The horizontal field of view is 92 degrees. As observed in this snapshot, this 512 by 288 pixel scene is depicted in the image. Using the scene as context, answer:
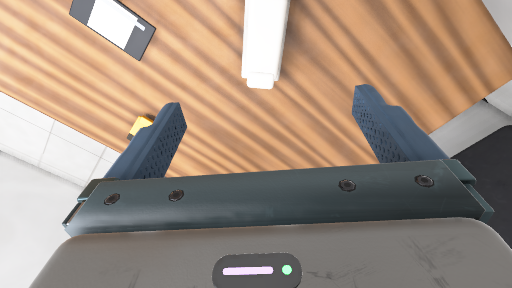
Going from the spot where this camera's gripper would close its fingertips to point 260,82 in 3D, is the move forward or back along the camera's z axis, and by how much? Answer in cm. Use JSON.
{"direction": "forward", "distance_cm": 19.6}

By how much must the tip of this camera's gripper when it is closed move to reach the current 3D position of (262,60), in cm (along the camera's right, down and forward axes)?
(0.3, -9.2, 18.0)

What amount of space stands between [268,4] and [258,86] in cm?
10.6

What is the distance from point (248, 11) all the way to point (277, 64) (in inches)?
3.03

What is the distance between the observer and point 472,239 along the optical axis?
53 millimetres

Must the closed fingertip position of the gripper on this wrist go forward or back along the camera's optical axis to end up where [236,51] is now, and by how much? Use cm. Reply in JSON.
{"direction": "forward", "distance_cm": 22.6}

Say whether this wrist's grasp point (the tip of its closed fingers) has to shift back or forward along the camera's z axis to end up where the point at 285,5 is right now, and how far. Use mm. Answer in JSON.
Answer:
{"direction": "forward", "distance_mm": 143}

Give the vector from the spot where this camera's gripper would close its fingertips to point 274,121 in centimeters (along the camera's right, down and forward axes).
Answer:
(2.8, -1.8, 30.0)

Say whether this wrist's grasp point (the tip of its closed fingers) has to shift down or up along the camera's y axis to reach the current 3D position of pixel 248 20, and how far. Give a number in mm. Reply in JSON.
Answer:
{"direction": "up", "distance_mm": 135}

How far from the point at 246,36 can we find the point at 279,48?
0.203 ft

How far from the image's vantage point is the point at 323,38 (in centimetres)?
37.2

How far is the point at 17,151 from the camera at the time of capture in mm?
1584

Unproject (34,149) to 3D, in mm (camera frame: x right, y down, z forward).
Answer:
(-1409, 35, 1570)

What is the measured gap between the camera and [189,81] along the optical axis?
16.53 inches

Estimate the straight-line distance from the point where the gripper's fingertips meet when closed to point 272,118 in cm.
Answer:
29.8

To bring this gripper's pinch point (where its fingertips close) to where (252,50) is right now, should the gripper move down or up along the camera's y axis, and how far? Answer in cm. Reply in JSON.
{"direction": "up", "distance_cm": 10.3}

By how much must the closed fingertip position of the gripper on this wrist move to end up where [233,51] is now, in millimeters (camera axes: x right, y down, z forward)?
(-42, -121, 226)

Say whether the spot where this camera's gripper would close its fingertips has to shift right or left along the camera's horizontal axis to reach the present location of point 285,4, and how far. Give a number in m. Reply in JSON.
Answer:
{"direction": "right", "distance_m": 0.030}

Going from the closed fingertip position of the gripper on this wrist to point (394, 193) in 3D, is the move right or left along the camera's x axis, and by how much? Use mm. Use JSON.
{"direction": "right", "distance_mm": 31}

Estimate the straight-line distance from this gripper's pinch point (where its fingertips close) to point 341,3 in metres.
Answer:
0.28
